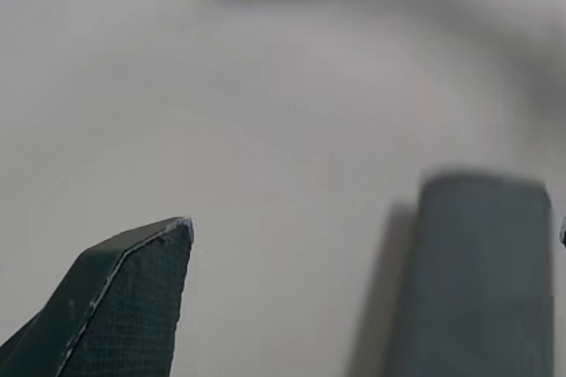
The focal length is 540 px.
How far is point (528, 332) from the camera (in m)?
0.18
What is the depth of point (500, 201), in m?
0.22
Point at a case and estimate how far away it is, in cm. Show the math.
Location: (471, 336)
Endpoints: (387, 341), (553, 341)
Apparent size = 553 - 387 = 166 px
Physical size ≈ 5.8 cm
Distance from the camera = focal length * physical size / apparent size = 540 * 5.8 / 166 = 18.9 cm
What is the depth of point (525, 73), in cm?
33.7
